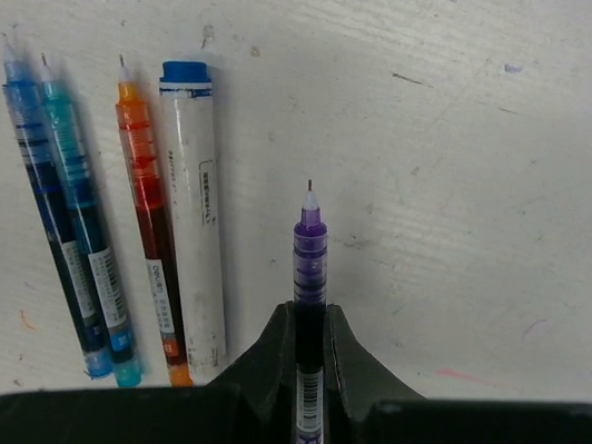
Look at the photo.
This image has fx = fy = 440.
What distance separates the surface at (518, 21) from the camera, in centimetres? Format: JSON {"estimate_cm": 13.1}
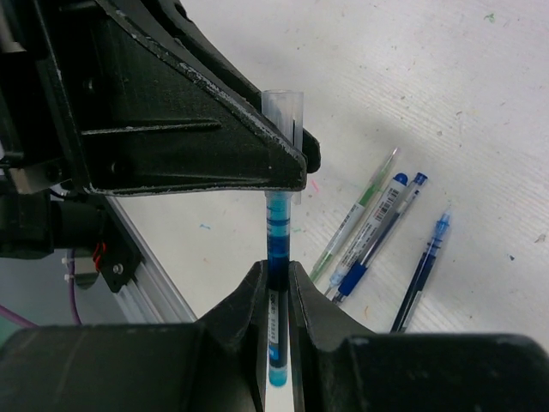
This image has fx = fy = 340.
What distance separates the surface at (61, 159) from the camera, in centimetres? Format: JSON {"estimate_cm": 12.2}
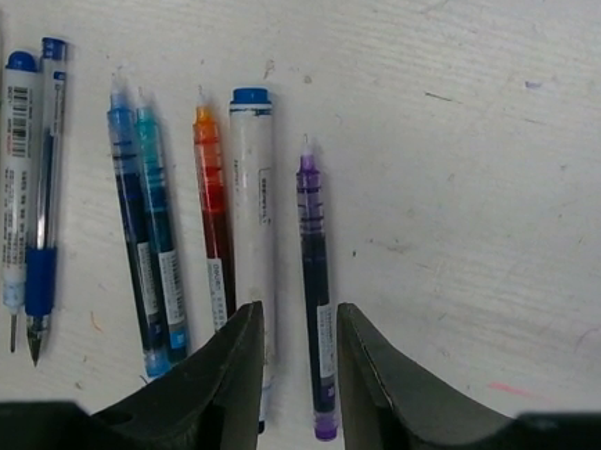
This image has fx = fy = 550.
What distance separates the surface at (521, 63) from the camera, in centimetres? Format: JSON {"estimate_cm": 19.0}
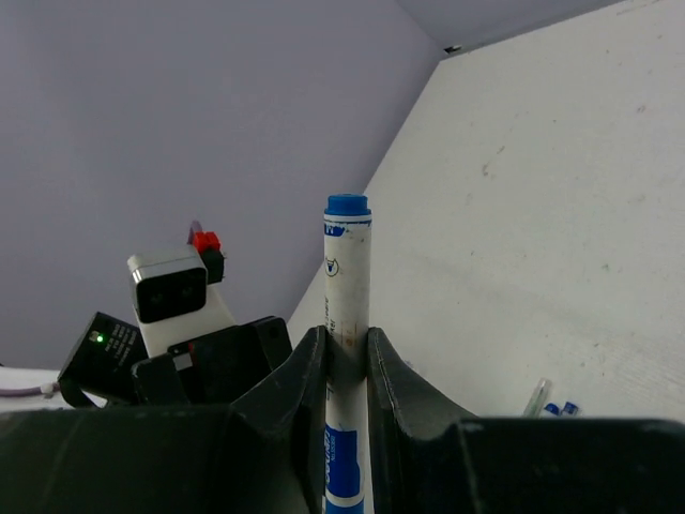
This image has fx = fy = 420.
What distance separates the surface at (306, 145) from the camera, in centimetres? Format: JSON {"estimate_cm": 79.0}
